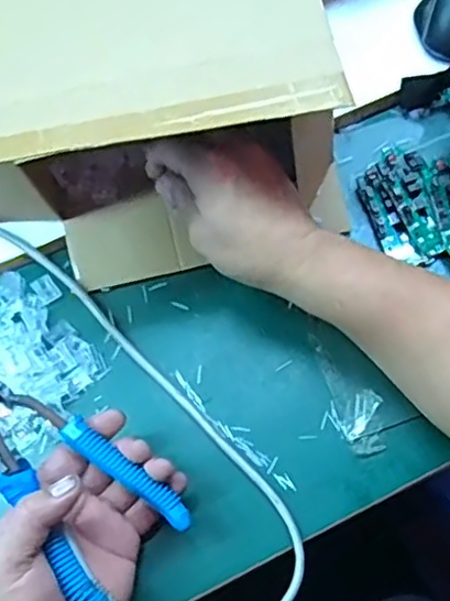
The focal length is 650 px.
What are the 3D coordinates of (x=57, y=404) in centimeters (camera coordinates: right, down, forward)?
(-12.4, 8.1, 50.6)

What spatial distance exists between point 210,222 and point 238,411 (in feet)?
0.469

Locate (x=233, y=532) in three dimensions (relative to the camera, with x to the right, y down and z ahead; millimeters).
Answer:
(6, 167, 451)

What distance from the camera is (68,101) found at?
0.451m

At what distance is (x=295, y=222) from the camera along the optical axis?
0.441m

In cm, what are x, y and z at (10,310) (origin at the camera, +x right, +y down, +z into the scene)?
(-16.4, 1.2, 54.0)

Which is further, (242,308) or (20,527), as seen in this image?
(242,308)

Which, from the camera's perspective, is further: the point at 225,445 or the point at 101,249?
the point at 101,249

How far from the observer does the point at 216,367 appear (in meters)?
0.505

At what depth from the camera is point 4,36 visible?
474 mm

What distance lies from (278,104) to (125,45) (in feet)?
0.413

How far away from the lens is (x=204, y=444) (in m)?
0.479

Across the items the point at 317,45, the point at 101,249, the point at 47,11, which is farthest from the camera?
the point at 101,249

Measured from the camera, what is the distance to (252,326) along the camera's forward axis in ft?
1.686

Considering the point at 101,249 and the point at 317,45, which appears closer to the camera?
the point at 317,45

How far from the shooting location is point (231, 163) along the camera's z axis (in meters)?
0.438

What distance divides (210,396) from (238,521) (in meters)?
0.097

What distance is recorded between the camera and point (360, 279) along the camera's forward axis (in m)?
0.425

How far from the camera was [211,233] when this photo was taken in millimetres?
446

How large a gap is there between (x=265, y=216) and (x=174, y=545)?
0.238m

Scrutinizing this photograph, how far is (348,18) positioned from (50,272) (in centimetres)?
35.5

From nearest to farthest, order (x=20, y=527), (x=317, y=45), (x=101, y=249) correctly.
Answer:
(x=20, y=527), (x=317, y=45), (x=101, y=249)

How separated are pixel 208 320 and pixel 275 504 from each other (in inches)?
6.08
